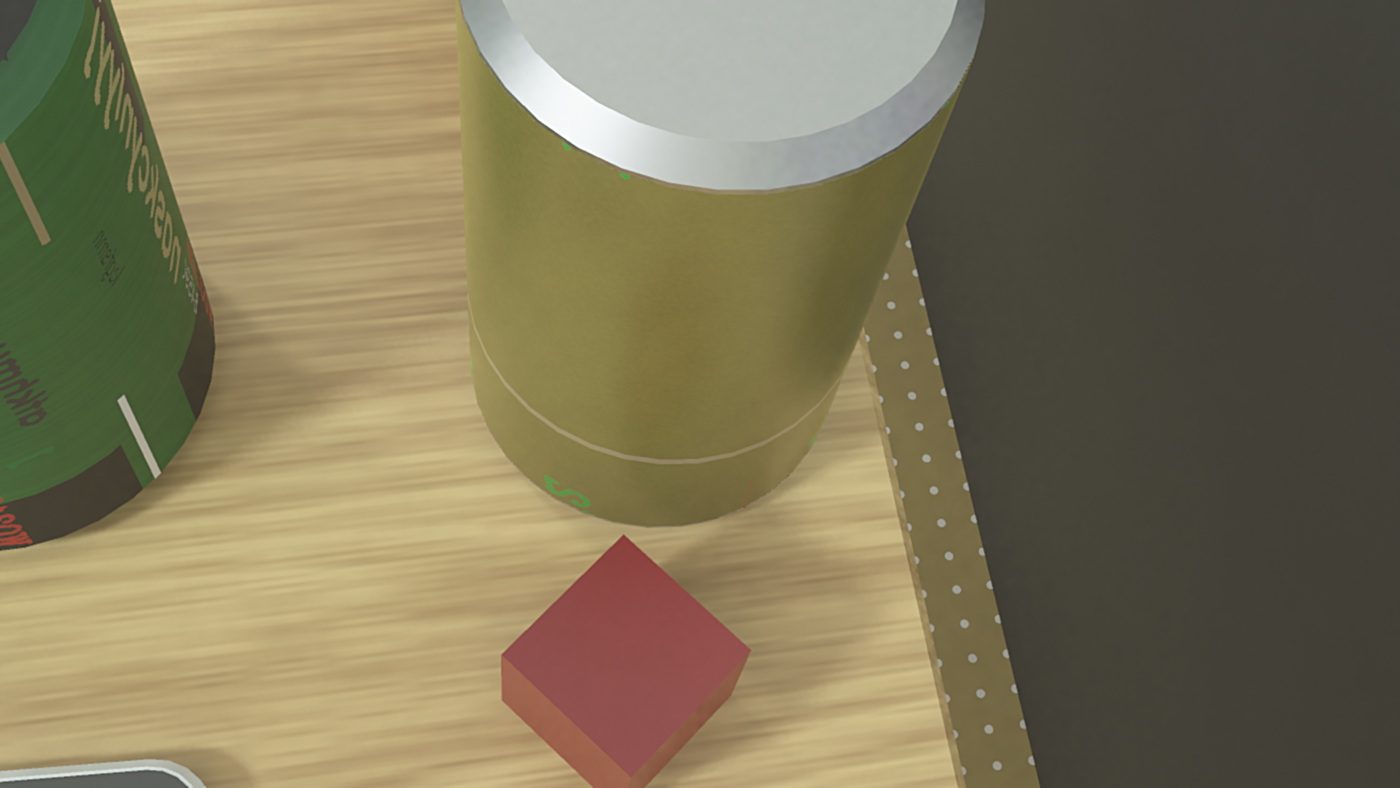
Q1. Find which of the cube at pixel (621,670) and the can at pixel (685,228) lies farther from the camera.
a) the can
b) the cube
A1. b) the cube

Q2. The spot at (392,79) vs the spot at (904,143): is the first one nearer the camera?
a) Yes
b) No
A2. b) No

Q3. Range to the spot at (1208,315)?
a) 87.3 cm
b) 38.9 cm
c) 58.3 cm
d) 26.0 cm
A3. a) 87.3 cm

Q4. Tell me the distance from the viewpoint to the spot at (909,168).
a) 37.9 cm
b) 22.2 cm
A4. b) 22.2 cm

